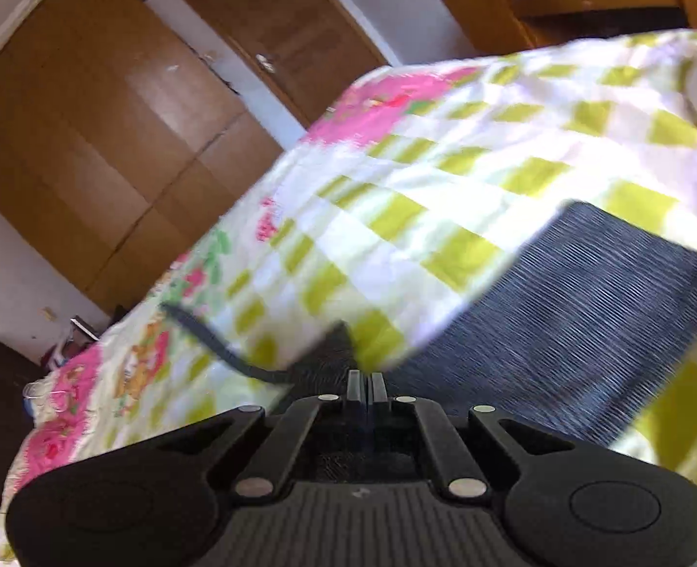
The direct distance between the checked cover at x=455, y=161 and the point at x=84, y=162 works out to 233.9 cm.
In this image, the depth of the checked cover at x=455, y=161 is roughly 39.9 cm.
The 3D distance between the point at x=355, y=284 and the point at x=161, y=356 comes to 51.2 cm.
The 3D distance between the point at x=248, y=65 and the point at x=587, y=138 comes to 273.4 cm.
From where the picture was taken, the point at x=84, y=162 is about 176.2 cm away.
The direct distance between the point at x=571, y=55 and the point at x=177, y=269 works out to 119.3 cm.
The camera sees the point at x=571, y=55 at a depth of 39.0 cm.
The z-distance from the camera to the point at x=587, y=138 is 28.2 cm.
